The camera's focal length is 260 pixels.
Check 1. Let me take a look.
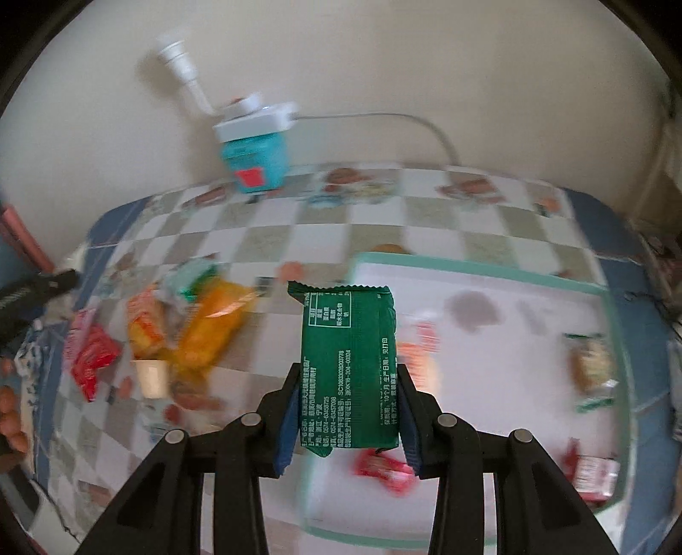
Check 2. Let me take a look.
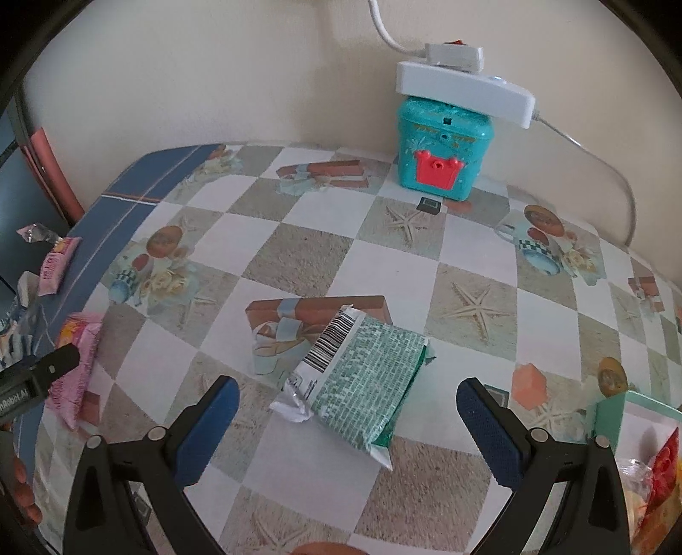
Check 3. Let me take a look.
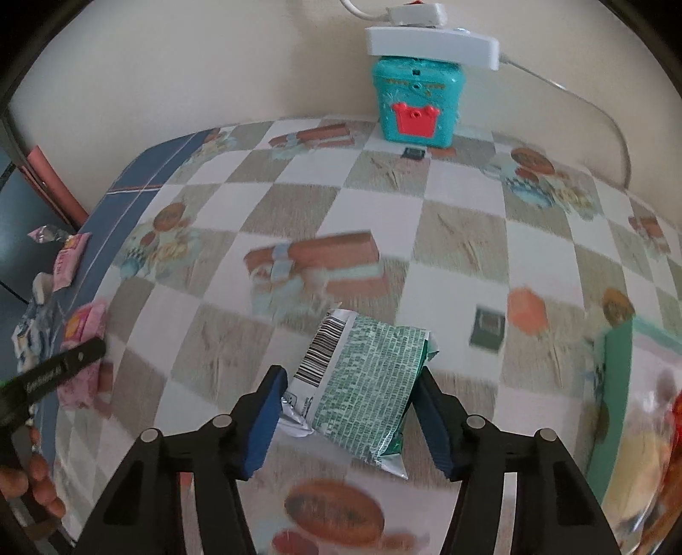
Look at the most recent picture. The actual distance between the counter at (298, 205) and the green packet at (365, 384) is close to 5.9 inches.
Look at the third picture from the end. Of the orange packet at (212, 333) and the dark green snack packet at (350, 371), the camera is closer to the dark green snack packet.
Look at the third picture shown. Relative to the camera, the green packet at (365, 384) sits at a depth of 4.3 inches.
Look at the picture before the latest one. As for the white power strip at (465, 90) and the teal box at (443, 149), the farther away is the teal box.
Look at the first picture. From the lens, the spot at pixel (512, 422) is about 6.5 inches away.
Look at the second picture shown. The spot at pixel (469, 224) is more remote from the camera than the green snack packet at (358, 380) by 3.5 inches.
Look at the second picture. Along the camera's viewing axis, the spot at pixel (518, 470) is 2.1 inches out.
